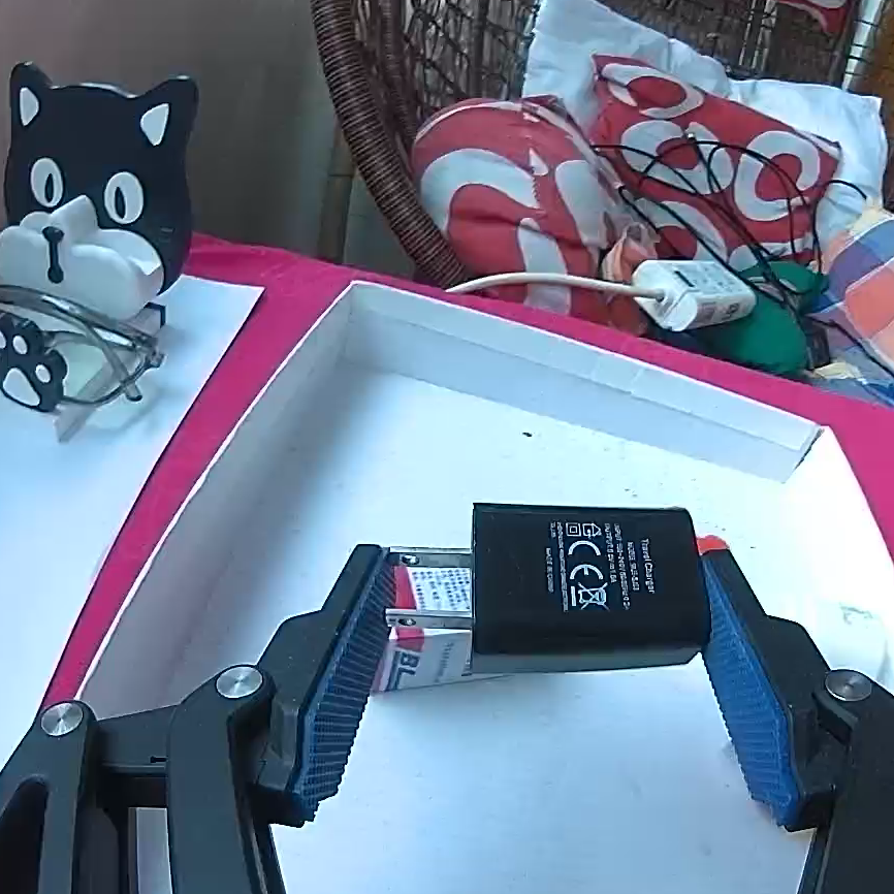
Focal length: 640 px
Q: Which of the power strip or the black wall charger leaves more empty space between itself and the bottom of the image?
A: the power strip
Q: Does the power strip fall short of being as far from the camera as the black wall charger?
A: no
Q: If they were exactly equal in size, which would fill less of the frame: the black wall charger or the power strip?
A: the power strip
